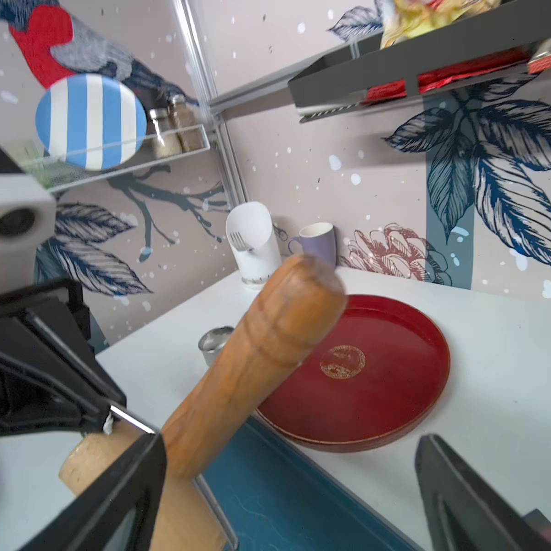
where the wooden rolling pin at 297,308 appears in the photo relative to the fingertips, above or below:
above
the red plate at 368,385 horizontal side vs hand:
right
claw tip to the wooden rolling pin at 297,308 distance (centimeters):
4.0
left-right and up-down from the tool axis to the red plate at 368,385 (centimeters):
right 10.5 and down 23.9
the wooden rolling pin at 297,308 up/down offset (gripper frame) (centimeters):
up 3.2
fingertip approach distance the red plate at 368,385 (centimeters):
26.2
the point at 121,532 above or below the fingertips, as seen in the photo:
below
